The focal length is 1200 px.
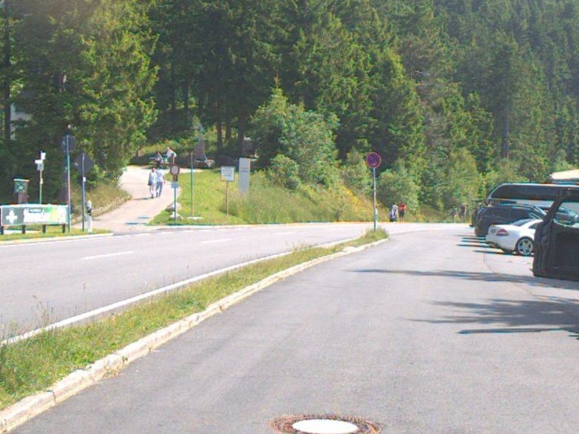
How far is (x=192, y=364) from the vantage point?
428 inches

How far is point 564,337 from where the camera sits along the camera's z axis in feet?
43.9

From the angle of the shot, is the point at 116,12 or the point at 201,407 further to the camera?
the point at 116,12

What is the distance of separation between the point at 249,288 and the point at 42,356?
9342mm

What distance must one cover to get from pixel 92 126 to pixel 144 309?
47177 millimetres

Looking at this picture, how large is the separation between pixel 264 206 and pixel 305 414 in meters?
66.6

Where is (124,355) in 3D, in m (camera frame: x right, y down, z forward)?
(-1.48, 1.18, 10.76)

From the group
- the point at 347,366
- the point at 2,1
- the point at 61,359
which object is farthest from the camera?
the point at 2,1

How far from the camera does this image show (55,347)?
32.4 ft

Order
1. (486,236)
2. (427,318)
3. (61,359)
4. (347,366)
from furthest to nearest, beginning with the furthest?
(486,236) > (427,318) > (347,366) > (61,359)

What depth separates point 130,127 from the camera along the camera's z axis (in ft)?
192

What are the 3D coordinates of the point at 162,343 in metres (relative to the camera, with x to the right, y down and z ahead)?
(-1.29, 1.21, 12.14)

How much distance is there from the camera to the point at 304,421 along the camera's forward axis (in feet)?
27.9

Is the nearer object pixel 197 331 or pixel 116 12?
pixel 197 331

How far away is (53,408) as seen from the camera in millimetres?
8463

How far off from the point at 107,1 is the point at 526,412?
166 ft

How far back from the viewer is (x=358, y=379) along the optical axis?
1024cm

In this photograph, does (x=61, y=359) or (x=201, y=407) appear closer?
(x=201, y=407)

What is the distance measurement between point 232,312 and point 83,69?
157ft

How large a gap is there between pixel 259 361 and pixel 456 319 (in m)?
4.83

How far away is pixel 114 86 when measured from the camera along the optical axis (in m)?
60.6

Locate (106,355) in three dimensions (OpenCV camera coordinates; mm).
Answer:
(-1576, 1136, 10358)

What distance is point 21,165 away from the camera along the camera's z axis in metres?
59.4
